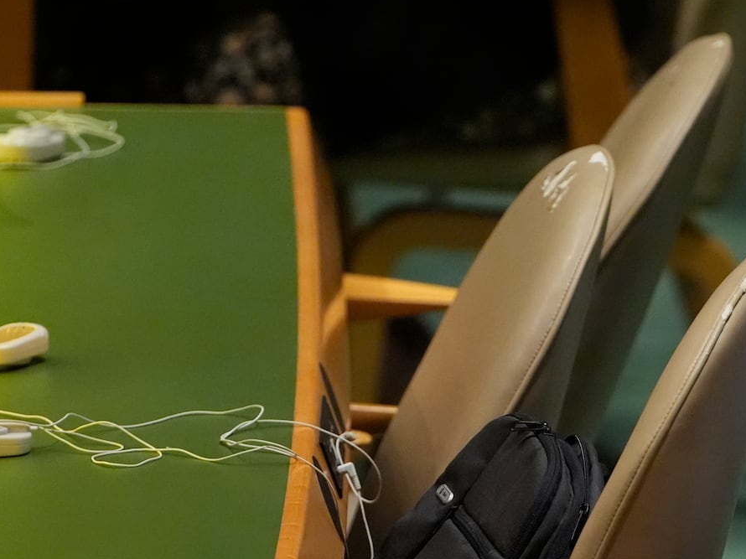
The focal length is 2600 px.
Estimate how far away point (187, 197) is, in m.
3.26
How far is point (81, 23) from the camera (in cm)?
479.6
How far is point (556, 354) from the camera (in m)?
2.78
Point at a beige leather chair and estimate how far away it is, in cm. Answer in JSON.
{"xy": [643, 212], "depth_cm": 300.2}
